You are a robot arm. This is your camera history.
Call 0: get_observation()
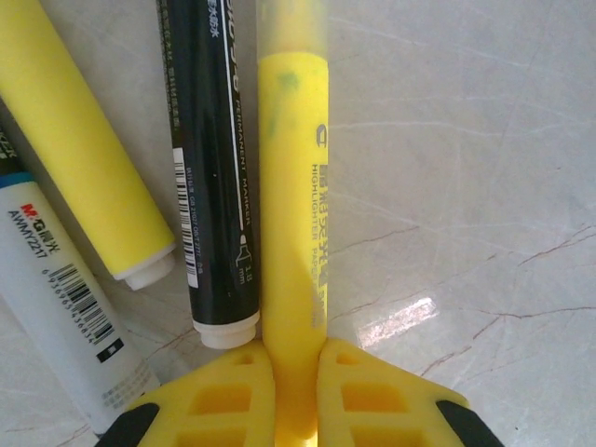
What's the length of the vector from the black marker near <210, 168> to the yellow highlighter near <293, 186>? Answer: I get 0.7 in.
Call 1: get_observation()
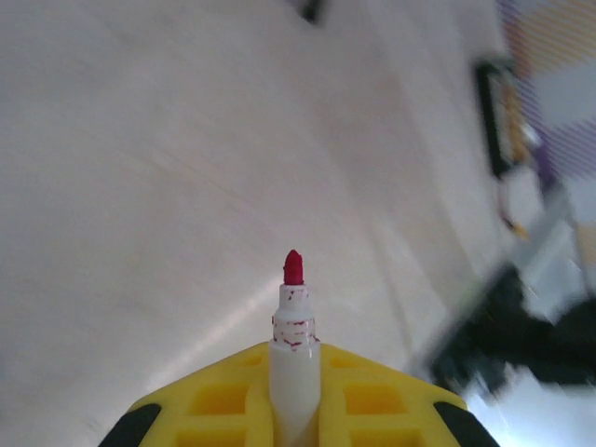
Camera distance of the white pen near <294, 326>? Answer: About 2.6 in.
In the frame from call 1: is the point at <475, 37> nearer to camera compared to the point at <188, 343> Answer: No.
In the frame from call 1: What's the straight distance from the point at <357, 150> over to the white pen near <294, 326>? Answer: roughly 11.1 in
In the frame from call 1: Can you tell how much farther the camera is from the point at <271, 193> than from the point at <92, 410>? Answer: The point at <271, 193> sits 2.6 in further back.
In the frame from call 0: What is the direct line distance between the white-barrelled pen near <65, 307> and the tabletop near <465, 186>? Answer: Estimated: 3.9 in.
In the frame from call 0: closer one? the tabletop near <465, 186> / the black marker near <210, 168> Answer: The black marker is the nearer one.
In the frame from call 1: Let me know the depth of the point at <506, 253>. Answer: The depth is 19.1 in.
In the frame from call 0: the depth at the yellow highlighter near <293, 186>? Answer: About 2.9 in from the camera.
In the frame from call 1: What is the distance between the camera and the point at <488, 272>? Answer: 18.1 in or so.
